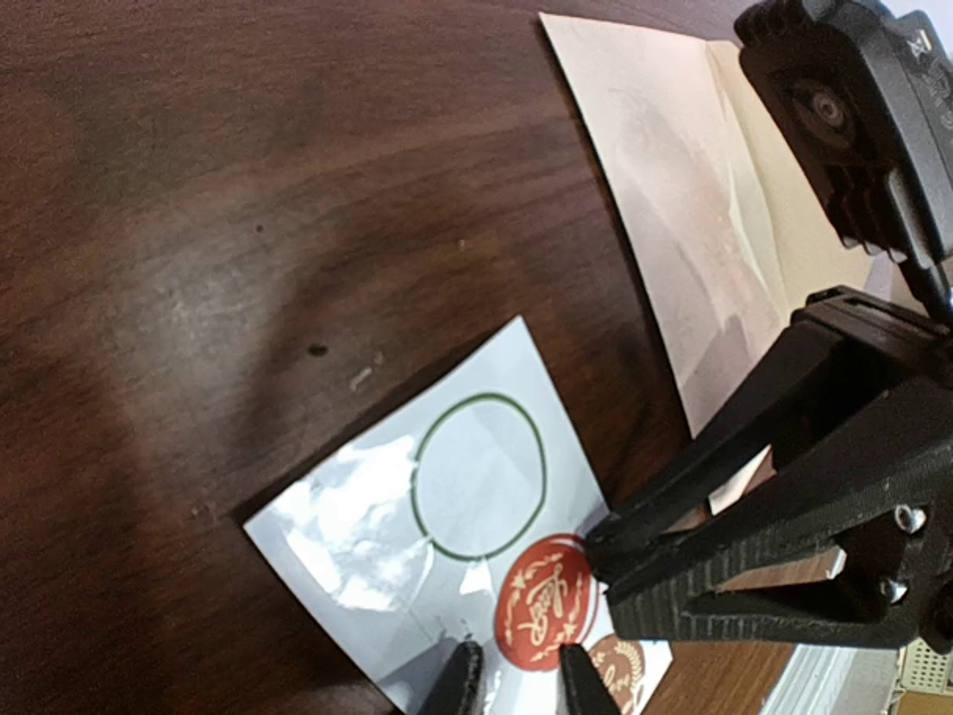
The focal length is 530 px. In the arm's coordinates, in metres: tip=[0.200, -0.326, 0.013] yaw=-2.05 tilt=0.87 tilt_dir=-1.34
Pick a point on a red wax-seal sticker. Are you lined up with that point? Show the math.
Red wax-seal sticker: at (549, 596)
Spot straight below the gripper: (494, 654)
Gap right in the image ≈ 0.015 m
Gap up in the image ≈ 0.010 m
Image right, in the arm's axes = (cos(yaw), sin(yaw)) = (cos(-2.05), sin(-2.05)) = (-0.461, -0.887)
Image up, in the arm's axes = (-sin(yaw), cos(yaw)) = (0.887, -0.461)
Move = gap right * image right + gap up * image up = 0.015 * (-0.461, -0.887) + 0.010 * (0.887, -0.461) = (0.002, -0.018) m
Goal = tip + move = (0.200, -0.326) + (0.002, -0.018) = (0.202, -0.344) m
Length of the move = sqrt(0.002^2 + (-0.018)^2) = 0.018 m
Lined up (within 0.02 m)? 0.018 < 0.02, so yes
